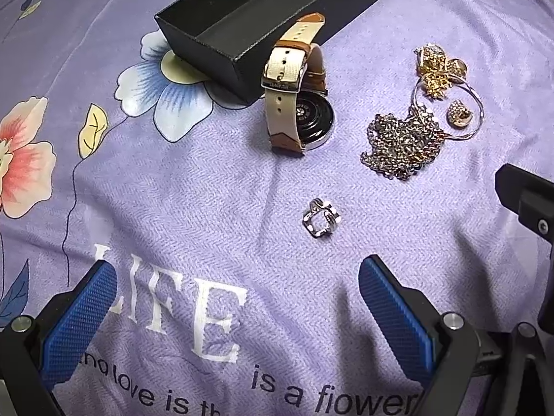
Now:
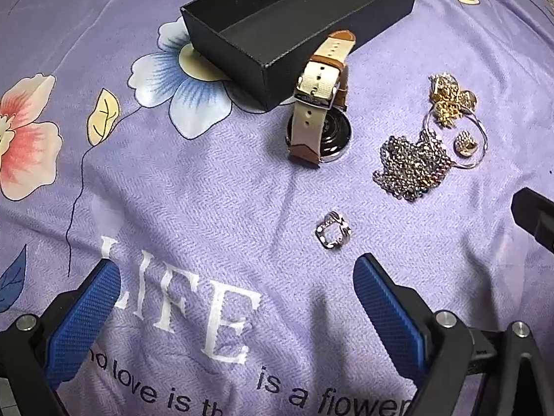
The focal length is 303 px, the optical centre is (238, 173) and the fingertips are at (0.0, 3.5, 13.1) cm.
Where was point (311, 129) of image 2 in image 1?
[284, 116]
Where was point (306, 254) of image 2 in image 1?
[294, 246]
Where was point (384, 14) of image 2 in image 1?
out of view
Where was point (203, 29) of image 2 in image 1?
[176, 33]
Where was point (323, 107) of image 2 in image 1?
[292, 91]
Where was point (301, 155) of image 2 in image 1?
[281, 145]
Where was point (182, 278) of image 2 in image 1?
[167, 277]
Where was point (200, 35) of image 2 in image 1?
[175, 40]
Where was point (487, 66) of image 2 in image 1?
[475, 32]
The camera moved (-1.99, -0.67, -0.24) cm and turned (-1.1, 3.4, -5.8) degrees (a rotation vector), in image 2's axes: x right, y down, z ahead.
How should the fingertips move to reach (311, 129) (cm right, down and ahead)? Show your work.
Same point in image 1: (284, 116)
Lens distortion: small
Corrected for the turn = (284, 116) rotated by (1.1, -3.4, 5.8) degrees = (272, 114)
Parallax in x = 272 - 311 = -39 px
Pixels from centre = 272 - 238 = 34 px
Depth = (focal length * move right - pixels from centre * move ahead) / parallax = (303 * (-1.99) - 34 * (-0.24)) / (-39) = (-602.97 - (-8.16)) / (-39) = -594.81 / (-39) = 15.3 cm
Right of the camera = (x - centre x) * depth / focal length = (311 - 238) * 15.3 / 303 = 3.7 cm
Down from the camera = (y - centre y) * depth / focal length = (129 - 173) * 15.3 / 303 = -2.2 cm
Offset = (right, down, depth) - fingertips = (3.7, -2.2, 15.3) - (0.0, 3.5, 13.1) = (3.7, -5.7, 2.2) cm
Would the fingertips close on that exact spot? no
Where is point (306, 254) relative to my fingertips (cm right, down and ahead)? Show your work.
Same point in image 1: (294, 246)
Lens distortion: small
Corrected for the turn = (294, 246) rotated by (1.1, -3.4, 5.8) degrees = (268, 244)
Parallax in x = 268 - 306 = -38 px
Pixels from centre = 268 - 238 = 30 px
Depth = (focal length * move right - pixels from centre * move ahead) / parallax = (303 * (-1.99) - 30 * (-0.24)) / (-38) = (-602.97 - (-7.2)) / (-38) = -595.77 / (-38) = 15.7 cm
Right of the camera: about 3.7 cm
Down from the camera: about 4.4 cm
Offset = (right, down, depth) - fingertips = (3.7, 4.4, 15.7) - (0.0, 3.5, 13.1) = (3.7, 0.9, 2.6) cm
Would the fingertips close on that exact spot? no
